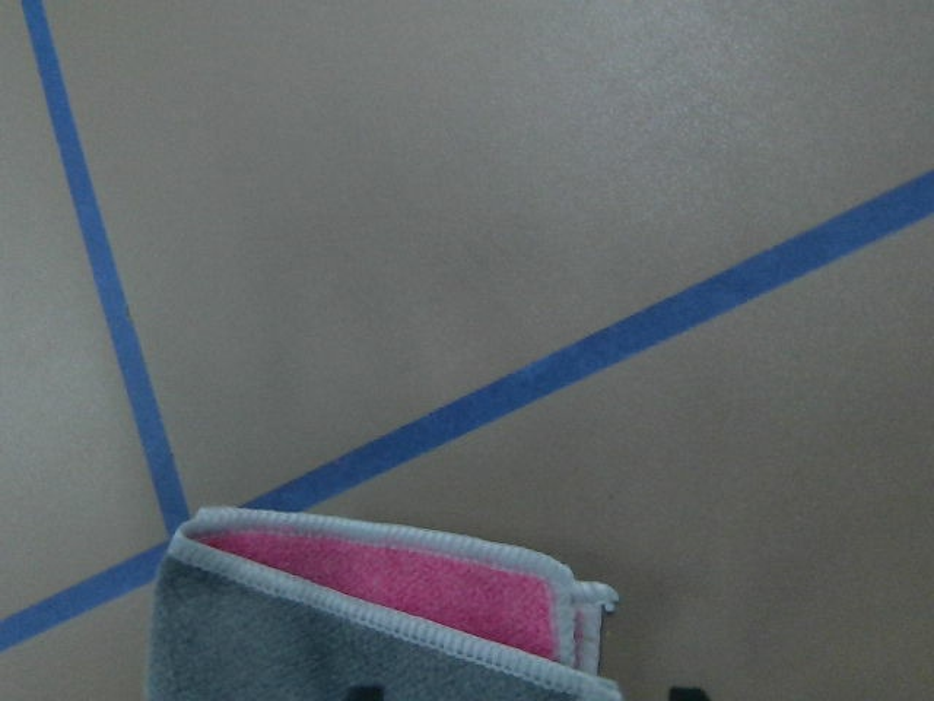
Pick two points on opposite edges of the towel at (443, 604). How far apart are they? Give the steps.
Real size ≈ 12.4 cm
Endpoints: (155, 604), (612, 604)
Apparent size = 612 - 155 = 457 px
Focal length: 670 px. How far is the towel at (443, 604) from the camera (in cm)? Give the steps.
Depth = focal length * real size / apparent size = 670 * 12.4 / 457 = 18.2 cm
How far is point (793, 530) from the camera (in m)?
0.164
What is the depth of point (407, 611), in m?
0.174
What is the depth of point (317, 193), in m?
0.222
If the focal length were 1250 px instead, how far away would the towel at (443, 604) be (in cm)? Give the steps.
Depth = focal length * real size / apparent size = 1250 * 12.4 / 457 = 33.9 cm
